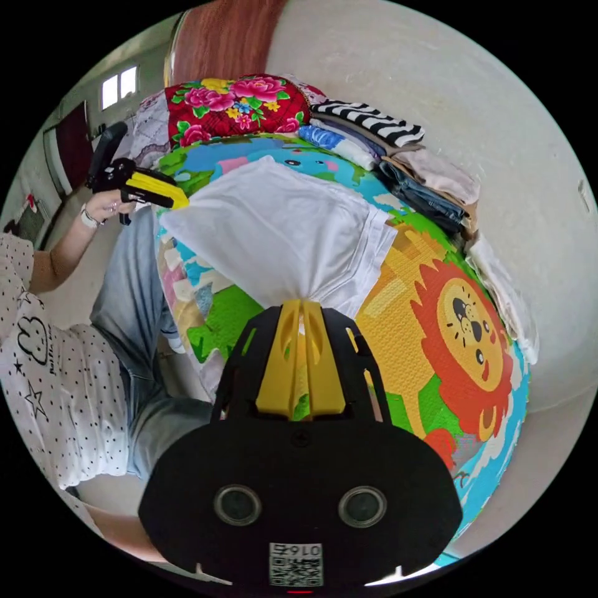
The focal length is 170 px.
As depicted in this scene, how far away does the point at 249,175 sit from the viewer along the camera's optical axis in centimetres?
39.8

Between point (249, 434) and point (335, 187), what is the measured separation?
549mm

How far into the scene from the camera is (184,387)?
0.849m

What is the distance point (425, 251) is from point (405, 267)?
5.95 inches

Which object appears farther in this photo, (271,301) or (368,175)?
(368,175)

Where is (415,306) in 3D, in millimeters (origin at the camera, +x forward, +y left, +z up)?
(327, -244, -1)

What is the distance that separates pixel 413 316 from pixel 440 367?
0.396 feet

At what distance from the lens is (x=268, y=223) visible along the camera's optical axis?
334 millimetres

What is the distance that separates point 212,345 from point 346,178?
71.8cm

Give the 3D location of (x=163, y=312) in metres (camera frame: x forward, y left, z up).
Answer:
(0.678, 0.649, -0.032)

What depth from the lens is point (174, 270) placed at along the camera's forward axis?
29.2 centimetres

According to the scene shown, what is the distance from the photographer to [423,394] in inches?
9.58

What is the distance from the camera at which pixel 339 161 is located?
65.7 centimetres

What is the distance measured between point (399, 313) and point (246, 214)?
1.231 feet

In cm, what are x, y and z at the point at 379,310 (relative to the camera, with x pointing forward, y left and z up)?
(30.7, -14.5, -0.9)

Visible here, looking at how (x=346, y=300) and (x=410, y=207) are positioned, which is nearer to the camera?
(x=346, y=300)

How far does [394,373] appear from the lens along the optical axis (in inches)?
10.07

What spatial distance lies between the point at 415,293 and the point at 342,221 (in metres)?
0.231

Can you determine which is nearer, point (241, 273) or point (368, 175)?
point (241, 273)

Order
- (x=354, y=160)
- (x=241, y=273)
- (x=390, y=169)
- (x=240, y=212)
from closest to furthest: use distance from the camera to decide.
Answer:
(x=241, y=273) → (x=240, y=212) → (x=390, y=169) → (x=354, y=160)

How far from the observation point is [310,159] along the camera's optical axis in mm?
607

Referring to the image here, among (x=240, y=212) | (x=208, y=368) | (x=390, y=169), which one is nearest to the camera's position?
(x=208, y=368)

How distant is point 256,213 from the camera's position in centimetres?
34.1
